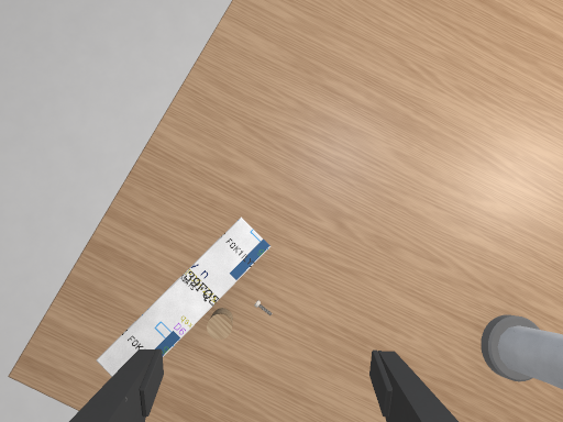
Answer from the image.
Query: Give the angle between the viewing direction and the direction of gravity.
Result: 11°
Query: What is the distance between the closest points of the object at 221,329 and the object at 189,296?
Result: 0.010 m
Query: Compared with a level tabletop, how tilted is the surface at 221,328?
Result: 0°
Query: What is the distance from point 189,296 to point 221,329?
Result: 0.145 m
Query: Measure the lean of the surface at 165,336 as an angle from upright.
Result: 90°
